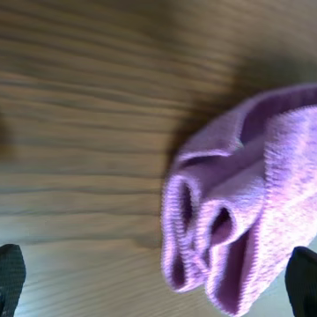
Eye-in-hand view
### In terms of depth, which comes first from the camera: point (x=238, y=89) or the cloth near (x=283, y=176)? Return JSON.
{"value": "cloth near (x=283, y=176)"}

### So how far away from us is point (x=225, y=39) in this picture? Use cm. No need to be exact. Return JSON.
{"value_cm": 17}

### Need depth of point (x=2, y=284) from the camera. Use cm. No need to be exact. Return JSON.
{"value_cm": 8}

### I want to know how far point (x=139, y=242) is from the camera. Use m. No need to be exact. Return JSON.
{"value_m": 0.17}

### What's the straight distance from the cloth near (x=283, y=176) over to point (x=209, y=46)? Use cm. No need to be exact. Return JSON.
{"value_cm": 9}

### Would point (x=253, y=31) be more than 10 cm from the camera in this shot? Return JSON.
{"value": true}

